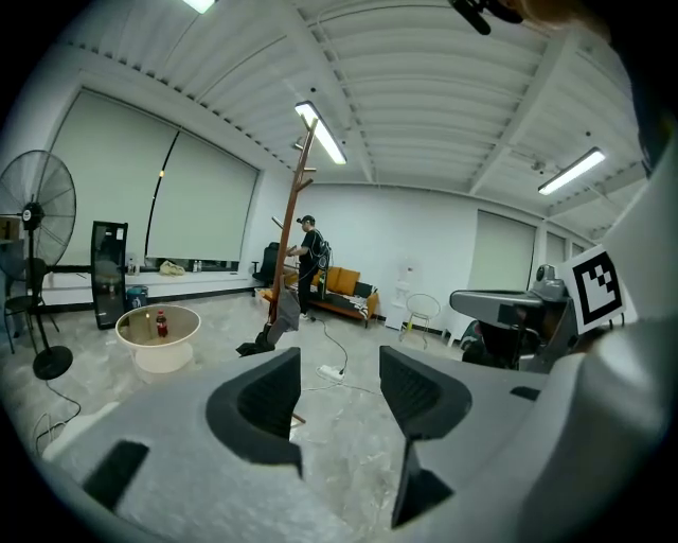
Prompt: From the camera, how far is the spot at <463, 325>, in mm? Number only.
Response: 2152

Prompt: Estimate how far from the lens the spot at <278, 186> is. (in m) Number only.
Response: 3.322

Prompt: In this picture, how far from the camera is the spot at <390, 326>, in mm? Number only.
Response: 2796

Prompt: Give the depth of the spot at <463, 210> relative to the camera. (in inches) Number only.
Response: 100.7

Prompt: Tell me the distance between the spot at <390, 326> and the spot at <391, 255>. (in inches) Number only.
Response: 53.8

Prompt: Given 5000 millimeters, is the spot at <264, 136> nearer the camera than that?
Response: Yes.

